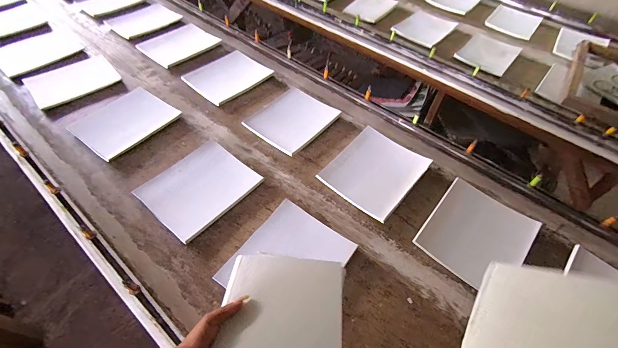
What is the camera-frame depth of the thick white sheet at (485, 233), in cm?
80.1
